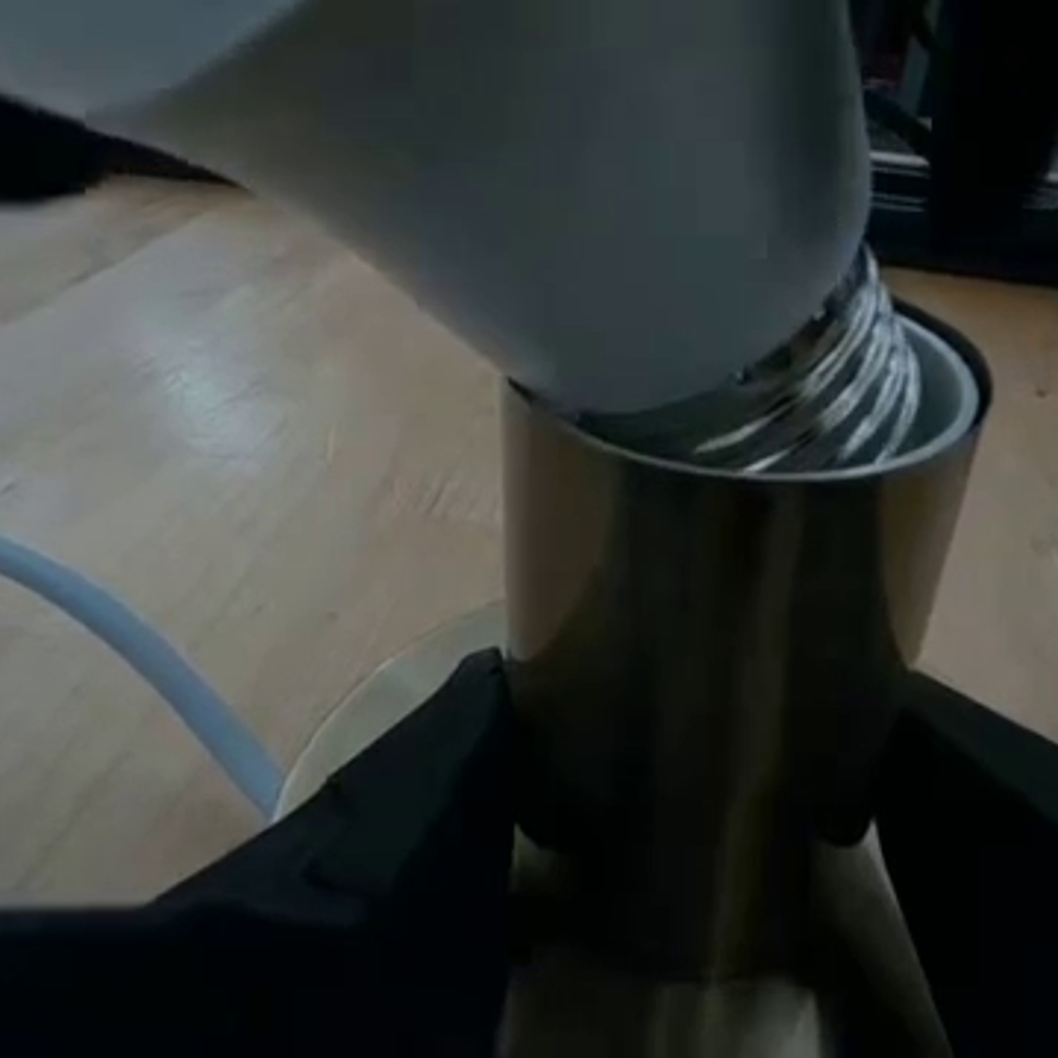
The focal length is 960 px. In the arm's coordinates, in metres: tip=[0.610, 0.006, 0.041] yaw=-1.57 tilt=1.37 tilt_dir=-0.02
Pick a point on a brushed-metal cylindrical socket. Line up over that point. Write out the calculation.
Brushed-metal cylindrical socket: at (739, 677)
Spot straight below the gripper: (664, 884)
Error right in the image ~ -0.002 m
Error up in the image ~ -0.027 m (measured in the arm's xy plane; from this camera angle, the point appears above the landing spot)
Image right, in the arm's axes = (cos(yaw), sin(yaw)) = (cos(-1.57), sin(-1.57)) = (0.001, -1.000)
Image up, in the arm's axes = (-sin(yaw), cos(yaw)) = (1.000, 0.001)
Move = error right * image right + error up * image up = -0.002 * (0.001, -1.000) + (-0.027) * (1.000, 0.001) = (-0.027, 0.002) m
Goal = tip + move = (0.610, 0.006) + (-0.027, 0.002) = (0.583, 0.008) m
Distance to move = sqrt((-0.027)**2 + 0.002**2) = 0.027 m
Lined up before moving (within 0.02 m)? 0.027 >= 0.02, so no
